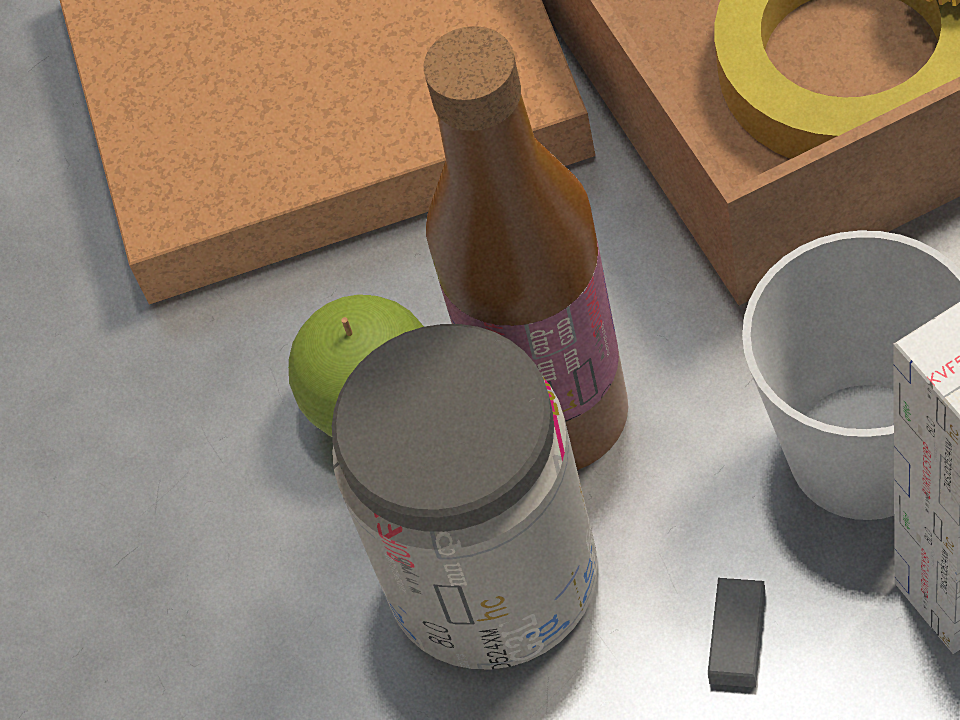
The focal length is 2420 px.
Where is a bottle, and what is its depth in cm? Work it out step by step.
Pixel: (520, 237)
Opposite edges: (434, 265), (595, 233)
Size in pixels = √((595 − 434)² + (265 − 233)²) = 164 px
Physical size ≈ 5.9 cm
Distance from the camera = focal length × physical size ÷ size in pixels = 2420 × 5.9 ÷ 164 = 87.1 cm
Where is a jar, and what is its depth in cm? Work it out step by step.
Pixel: (465, 495)
Opposite edges: (358, 532), (574, 460)
Size in pixels = √((574 − 358)² + (532 − 460)²) = 228 px
Physical size ≈ 8.1 cm
Distance from the camera = focal length × physical size ÷ size in pixels = 2420 × 8.1 ÷ 228 = 86.0 cm
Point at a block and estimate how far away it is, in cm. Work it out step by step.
Pixel: (736, 632)
Opposite edges: (731, 685), (741, 579)
Size in pixels = √((741 − 731)² + (685 − 579)²) = 106 px
Physical size ≈ 4.1 cm
Distance from the camera = focal length × physical size ÷ size in pixels = 2420 × 4.1 ÷ 106 = 93.6 cm
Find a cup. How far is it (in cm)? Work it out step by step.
Pixel: (842, 357)
Opposite edges: (798, 482), (875, 231)
Size in pixels = √((875 − 798)² + (482 − 231)²) = 263 px
Physical size ≈ 10.4 cm
Distance from the camera = focal length × physical size ÷ size in pixels = 2420 × 10.4 ÷ 263 = 95.7 cm
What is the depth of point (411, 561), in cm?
85.0
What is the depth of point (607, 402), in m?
0.946
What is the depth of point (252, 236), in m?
1.022
